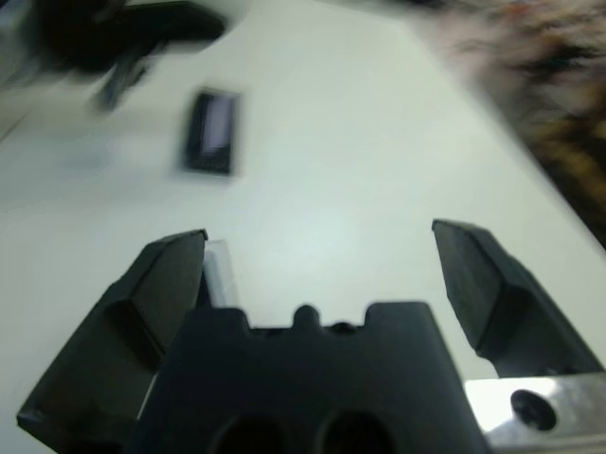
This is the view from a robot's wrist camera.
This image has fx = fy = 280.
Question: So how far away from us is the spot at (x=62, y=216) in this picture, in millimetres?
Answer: 220 millimetres

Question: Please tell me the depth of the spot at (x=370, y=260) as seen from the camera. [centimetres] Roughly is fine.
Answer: 28 centimetres

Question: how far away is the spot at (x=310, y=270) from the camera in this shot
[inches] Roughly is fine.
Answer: 10 inches

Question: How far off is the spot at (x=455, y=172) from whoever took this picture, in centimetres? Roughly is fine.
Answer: 38 centimetres

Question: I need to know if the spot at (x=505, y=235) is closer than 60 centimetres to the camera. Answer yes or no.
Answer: yes

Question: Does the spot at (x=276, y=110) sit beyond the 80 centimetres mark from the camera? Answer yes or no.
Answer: no

